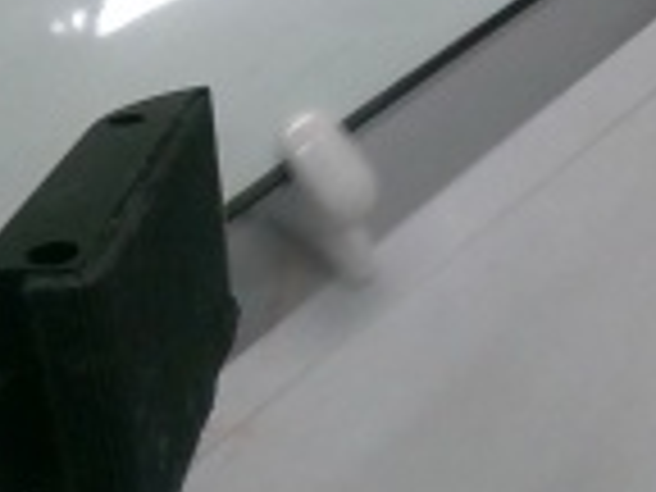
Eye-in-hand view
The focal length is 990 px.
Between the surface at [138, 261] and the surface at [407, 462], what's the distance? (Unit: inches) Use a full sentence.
A straight line from the surface at [138, 261] to the surface at [407, 462] would be 4.4 in long.
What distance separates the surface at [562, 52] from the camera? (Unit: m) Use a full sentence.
Along the camera's viewing axis, the surface at [562, 52] is 0.255 m out.
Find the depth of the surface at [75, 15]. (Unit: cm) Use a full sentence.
From the viewpoint of this photo, the surface at [75, 15] is 18.0 cm away.
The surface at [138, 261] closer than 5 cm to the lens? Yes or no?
no
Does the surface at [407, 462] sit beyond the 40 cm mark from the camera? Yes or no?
no
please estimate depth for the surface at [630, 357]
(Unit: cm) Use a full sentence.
From the viewpoint of this photo, the surface at [630, 357] is 19.7 cm away.
